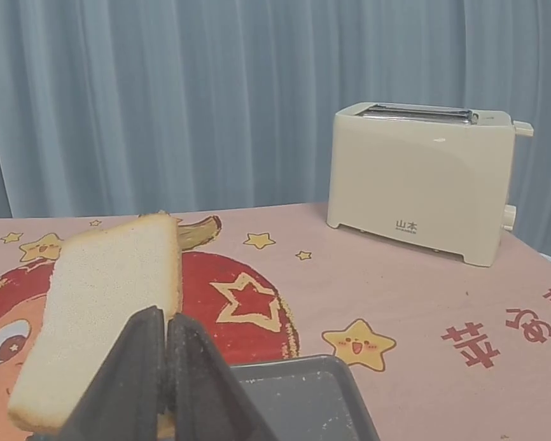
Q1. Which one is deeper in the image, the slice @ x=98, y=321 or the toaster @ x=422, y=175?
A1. the toaster

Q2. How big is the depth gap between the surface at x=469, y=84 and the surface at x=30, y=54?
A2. 0.348 metres

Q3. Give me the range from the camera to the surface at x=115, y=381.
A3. 0.063 metres

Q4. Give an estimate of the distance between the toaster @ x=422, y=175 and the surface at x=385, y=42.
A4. 0.764 metres

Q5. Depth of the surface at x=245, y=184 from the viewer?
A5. 1.055 metres

